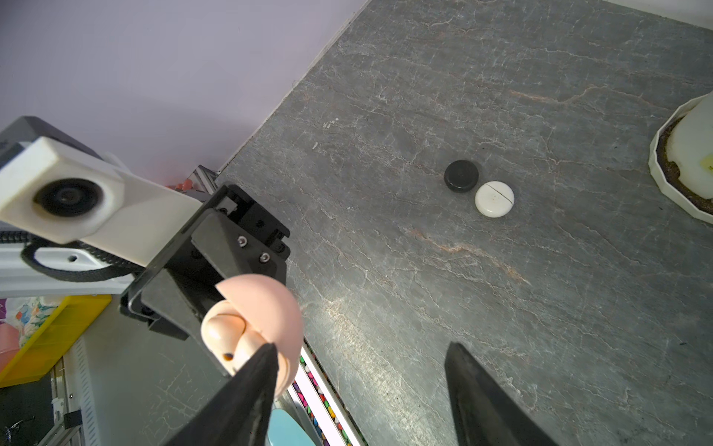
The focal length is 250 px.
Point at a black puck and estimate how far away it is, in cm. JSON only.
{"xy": [461, 172], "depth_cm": 38.4}
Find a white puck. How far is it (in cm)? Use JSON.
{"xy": [494, 196], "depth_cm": 35.5}
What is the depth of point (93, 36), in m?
0.395
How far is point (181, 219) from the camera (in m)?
0.162
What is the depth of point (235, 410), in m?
0.066
